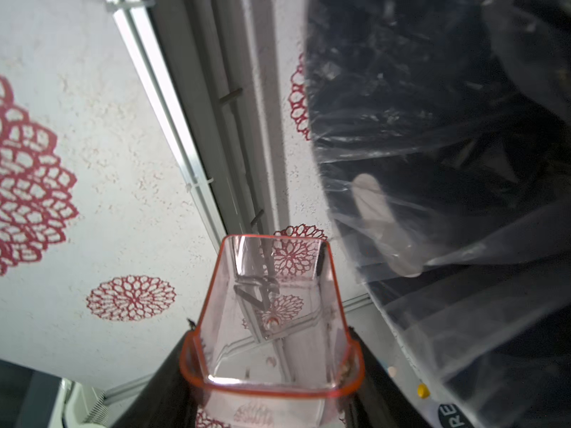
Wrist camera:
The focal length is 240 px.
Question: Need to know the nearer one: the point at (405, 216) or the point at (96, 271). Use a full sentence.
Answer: Between the point at (96, 271) and the point at (405, 216), the nearer to the camera turns out to be the point at (405, 216).

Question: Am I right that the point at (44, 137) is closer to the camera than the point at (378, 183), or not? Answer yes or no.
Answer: no

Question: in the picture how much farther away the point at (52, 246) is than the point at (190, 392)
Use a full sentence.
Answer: Depth-wise, the point at (52, 246) exceeds the point at (190, 392) by 27.7 centimetres.

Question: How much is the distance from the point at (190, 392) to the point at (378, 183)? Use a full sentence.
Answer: distance from the point at (190, 392) to the point at (378, 183) is roughly 16.5 centimetres

